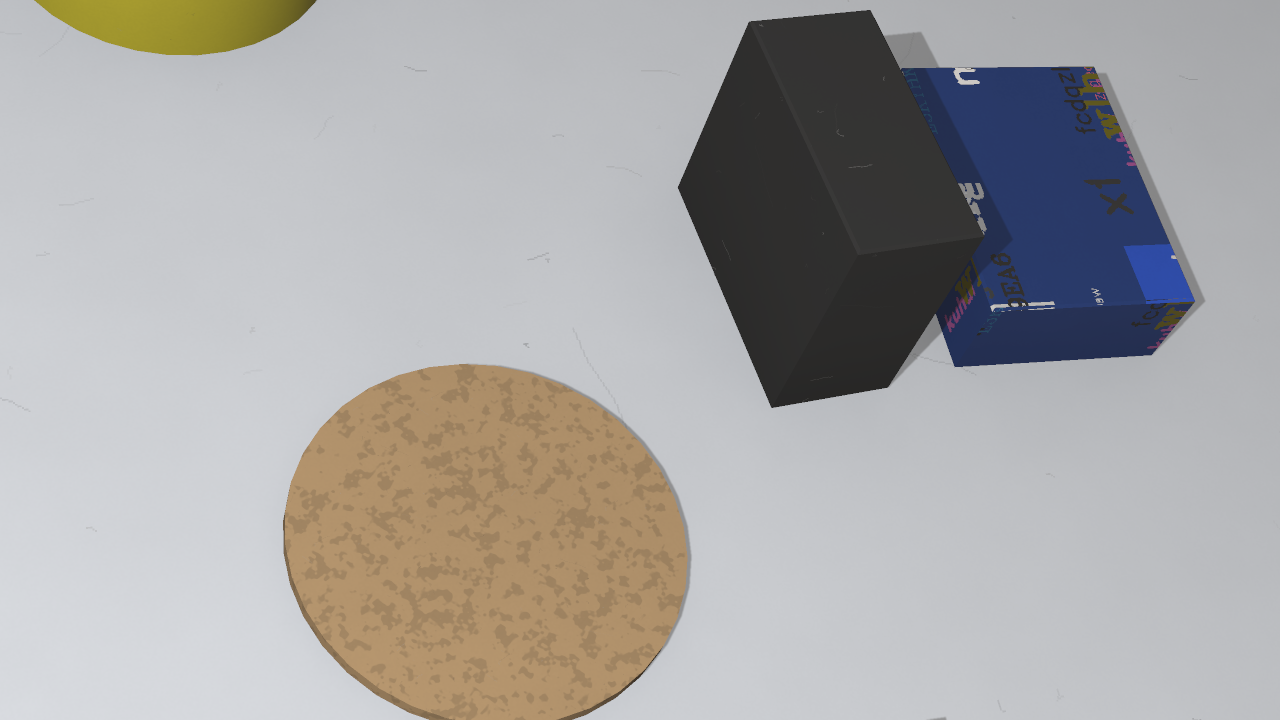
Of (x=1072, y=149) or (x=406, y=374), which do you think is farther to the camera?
(x=1072, y=149)

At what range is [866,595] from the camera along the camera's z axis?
0.558 metres

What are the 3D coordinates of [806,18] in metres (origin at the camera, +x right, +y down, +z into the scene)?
(0.045, -0.093, 0.565)

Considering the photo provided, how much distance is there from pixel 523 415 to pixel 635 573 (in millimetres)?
53

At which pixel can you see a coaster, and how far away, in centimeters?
(484, 546), 53.2 centimeters

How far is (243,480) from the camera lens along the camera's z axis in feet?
1.738

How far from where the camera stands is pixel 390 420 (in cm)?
54.6

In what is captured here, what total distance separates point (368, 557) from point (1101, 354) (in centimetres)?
23.4

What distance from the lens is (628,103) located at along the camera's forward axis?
2.079 feet

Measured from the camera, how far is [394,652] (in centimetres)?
50.9

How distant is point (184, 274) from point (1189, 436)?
294mm

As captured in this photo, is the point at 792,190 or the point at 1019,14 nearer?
the point at 792,190

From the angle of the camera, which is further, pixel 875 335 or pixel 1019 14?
pixel 1019 14

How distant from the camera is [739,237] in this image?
0.585 m

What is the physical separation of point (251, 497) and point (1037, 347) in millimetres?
232

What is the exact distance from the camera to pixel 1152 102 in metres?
0.692

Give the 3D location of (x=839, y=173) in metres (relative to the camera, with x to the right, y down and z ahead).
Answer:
(0.051, -0.048, 0.537)

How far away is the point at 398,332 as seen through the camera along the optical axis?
1.858 ft
